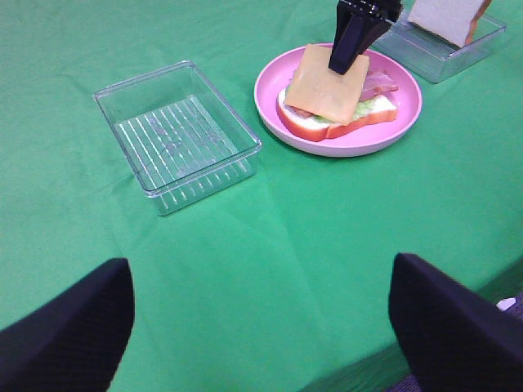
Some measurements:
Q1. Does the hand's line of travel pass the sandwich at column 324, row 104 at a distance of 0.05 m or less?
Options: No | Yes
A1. No

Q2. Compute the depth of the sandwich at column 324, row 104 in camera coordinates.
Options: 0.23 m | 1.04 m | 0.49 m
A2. 0.49 m

